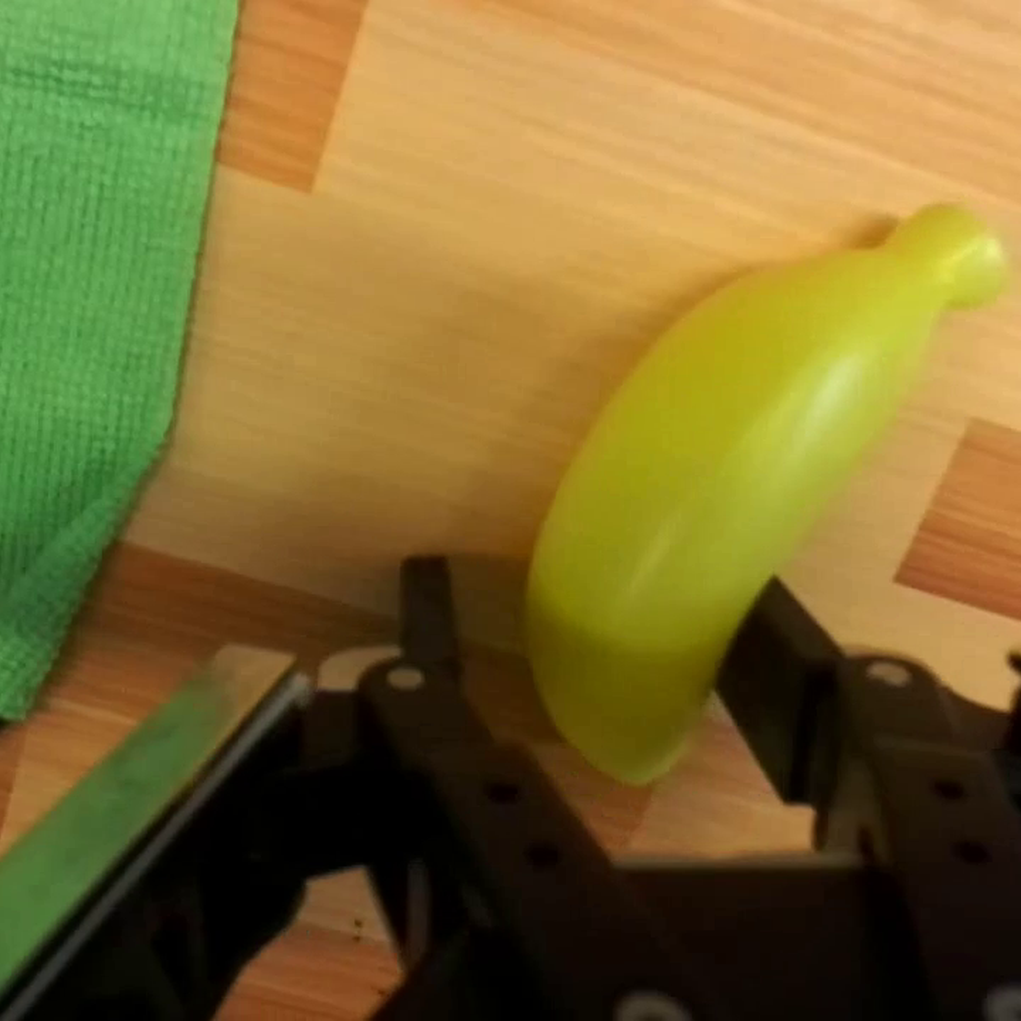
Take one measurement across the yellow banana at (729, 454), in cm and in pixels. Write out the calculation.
Physical size ≈ 3.2 cm
Edges: (623, 380), (819, 516)
Size in pixels = √((819 - 623)² + (516 - 380)²) = 239 px
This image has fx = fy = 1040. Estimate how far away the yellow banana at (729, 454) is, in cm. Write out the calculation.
Depth = focal length · physical size / size in pixels = 1040 · 3.2 / 239 = 13.9 cm
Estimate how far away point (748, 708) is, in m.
0.151
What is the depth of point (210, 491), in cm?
16.6
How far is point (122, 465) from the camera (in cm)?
16.2
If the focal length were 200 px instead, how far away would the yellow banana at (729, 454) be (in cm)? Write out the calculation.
Depth = focal length · physical size / size in pixels = 200 · 3.2 / 239 = 2.7 cm
